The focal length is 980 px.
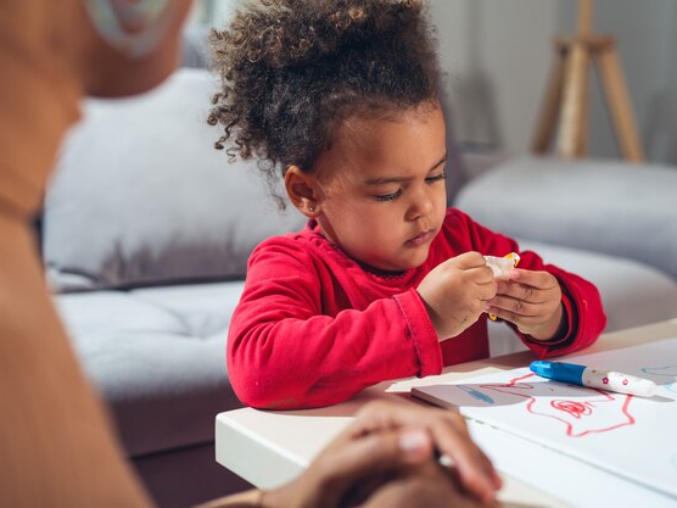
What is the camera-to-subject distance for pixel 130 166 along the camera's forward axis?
1901 mm

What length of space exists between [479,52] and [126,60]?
3.12m

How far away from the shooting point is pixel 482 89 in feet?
11.5

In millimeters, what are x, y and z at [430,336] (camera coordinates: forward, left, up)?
(846, -80, -72)

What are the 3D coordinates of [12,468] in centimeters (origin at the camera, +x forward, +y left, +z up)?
(36, 12, -8)

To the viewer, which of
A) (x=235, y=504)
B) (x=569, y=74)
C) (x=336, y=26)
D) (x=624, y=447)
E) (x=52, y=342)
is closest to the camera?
(x=52, y=342)

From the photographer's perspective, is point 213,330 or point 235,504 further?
point 213,330

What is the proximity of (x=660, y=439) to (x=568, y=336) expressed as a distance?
286 millimetres

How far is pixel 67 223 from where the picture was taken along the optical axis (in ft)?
6.04

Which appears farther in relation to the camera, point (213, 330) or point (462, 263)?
point (213, 330)

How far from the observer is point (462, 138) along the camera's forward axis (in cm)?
354

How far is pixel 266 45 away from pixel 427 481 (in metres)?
0.66

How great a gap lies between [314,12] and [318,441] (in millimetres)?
485

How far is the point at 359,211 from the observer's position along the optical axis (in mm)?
993

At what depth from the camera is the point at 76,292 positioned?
1797 millimetres

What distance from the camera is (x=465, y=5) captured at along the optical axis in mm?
3354

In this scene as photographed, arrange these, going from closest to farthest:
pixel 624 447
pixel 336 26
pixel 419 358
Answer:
pixel 624 447 < pixel 419 358 < pixel 336 26

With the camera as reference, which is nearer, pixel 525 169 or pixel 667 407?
pixel 667 407

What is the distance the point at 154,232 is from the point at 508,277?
106cm

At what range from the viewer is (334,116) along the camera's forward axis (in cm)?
100

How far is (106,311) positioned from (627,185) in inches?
45.7

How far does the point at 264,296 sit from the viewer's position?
940 millimetres

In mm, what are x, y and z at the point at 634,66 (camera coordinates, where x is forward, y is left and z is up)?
(3521, -1076, 681)
